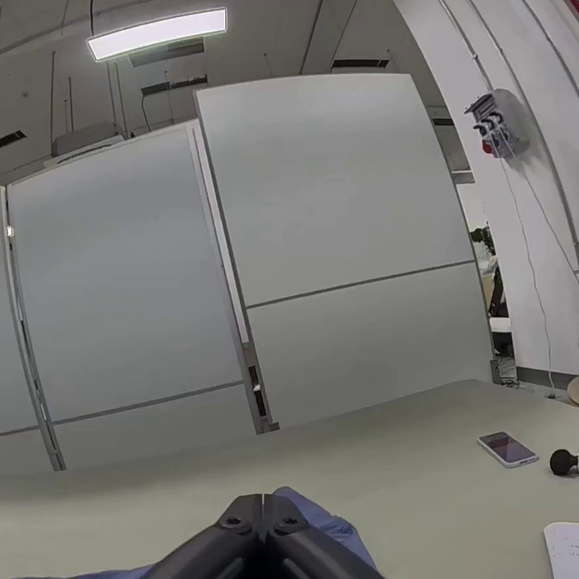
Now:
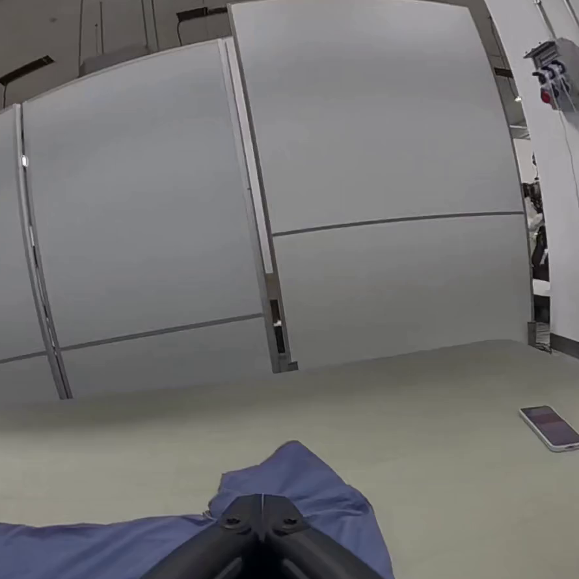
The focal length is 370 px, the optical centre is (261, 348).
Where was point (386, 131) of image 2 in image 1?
[343, 202]
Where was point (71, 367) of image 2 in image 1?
[63, 440]
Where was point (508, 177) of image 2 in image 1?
[457, 230]
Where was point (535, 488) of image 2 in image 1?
[493, 498]
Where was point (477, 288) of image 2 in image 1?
[438, 336]
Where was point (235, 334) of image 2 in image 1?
[218, 402]
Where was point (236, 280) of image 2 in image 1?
[215, 351]
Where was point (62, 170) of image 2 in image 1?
[47, 252]
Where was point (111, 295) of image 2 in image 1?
[99, 370]
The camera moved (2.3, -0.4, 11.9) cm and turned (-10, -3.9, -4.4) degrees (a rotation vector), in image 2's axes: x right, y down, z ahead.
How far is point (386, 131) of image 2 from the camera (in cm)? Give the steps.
Same point in image 1: (343, 202)
Lens distortion: too large to triangulate
Estimated depth ≈ 130.2 cm
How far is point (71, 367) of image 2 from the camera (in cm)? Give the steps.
Same point in image 1: (63, 440)
Lens distortion: too large to triangulate
Estimated depth ≈ 155.6 cm
